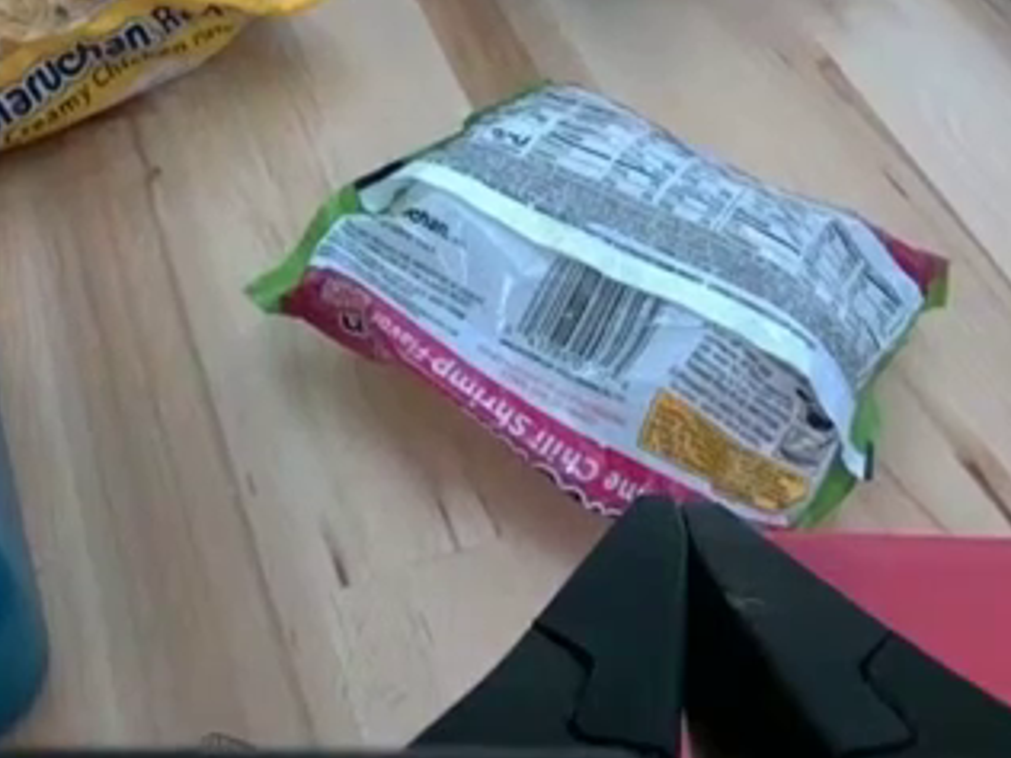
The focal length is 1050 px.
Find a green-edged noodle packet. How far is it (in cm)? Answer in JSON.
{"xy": [603, 292], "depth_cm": 24.2}
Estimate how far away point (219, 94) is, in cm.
31.6
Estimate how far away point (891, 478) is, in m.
0.269
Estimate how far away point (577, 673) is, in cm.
6.8
